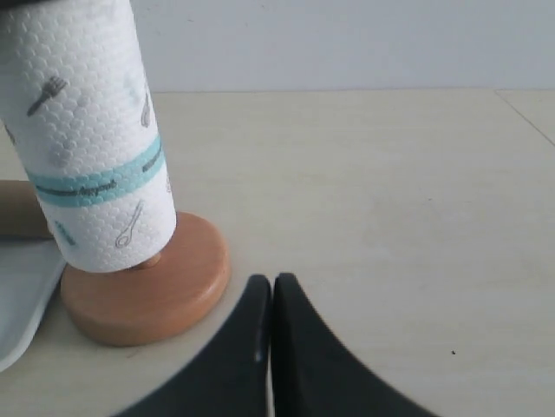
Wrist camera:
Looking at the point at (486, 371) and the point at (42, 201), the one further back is the point at (486, 371).
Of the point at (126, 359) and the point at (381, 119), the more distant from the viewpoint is the point at (381, 119).
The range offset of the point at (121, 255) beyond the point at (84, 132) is 2.2 inches.
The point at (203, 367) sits 2.8 inches from the camera.
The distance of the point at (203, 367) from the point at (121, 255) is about 8.3 inches.
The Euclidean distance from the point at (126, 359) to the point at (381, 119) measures 17.2 inches.
